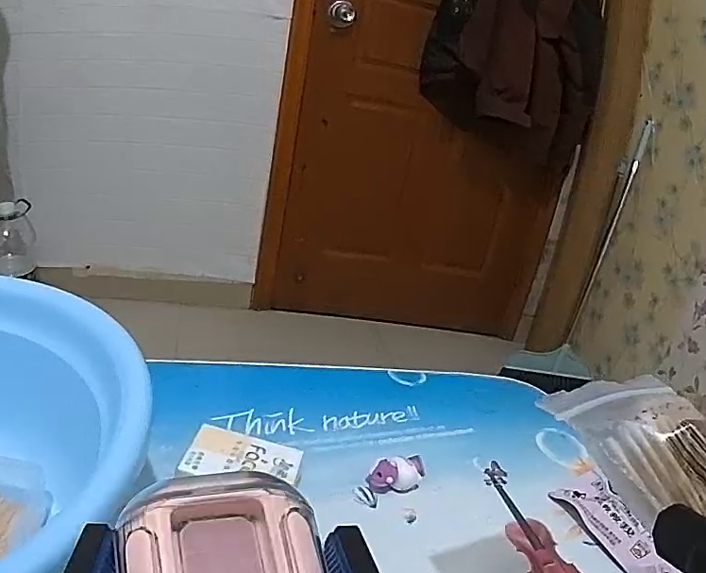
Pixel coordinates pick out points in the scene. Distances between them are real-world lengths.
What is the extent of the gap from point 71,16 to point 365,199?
96.9 cm

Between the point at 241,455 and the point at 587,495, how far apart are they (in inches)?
9.97

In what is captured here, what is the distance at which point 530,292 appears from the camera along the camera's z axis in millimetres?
1938

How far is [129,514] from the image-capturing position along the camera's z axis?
98 millimetres

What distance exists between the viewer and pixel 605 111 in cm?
155.7

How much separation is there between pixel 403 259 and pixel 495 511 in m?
1.47

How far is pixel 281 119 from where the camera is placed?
153.9cm

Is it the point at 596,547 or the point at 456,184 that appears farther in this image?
the point at 456,184

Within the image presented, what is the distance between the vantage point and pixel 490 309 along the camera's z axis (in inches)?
76.40

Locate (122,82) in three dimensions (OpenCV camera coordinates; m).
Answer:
(-0.582, -0.570, 1.404)

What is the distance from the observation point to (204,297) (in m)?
1.71

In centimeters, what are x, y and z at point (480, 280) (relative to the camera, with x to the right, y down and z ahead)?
(42.2, -2.8, 188.2)

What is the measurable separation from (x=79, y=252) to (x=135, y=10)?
728mm

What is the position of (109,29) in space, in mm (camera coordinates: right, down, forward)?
(-590, -706, 1332)

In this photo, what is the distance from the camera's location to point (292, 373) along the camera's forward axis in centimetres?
44.7

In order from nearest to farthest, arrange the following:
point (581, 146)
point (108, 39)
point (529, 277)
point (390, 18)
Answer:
1. point (108, 39)
2. point (390, 18)
3. point (581, 146)
4. point (529, 277)

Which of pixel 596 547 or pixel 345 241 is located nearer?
pixel 596 547

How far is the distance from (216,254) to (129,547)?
5.367ft

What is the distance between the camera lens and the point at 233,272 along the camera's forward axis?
67.51 inches

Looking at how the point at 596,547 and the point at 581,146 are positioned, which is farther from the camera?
the point at 581,146

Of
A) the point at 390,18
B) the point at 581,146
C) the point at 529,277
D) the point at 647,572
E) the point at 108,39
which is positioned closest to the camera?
the point at 647,572

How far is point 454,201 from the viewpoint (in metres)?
1.75

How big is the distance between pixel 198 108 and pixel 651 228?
4.217ft
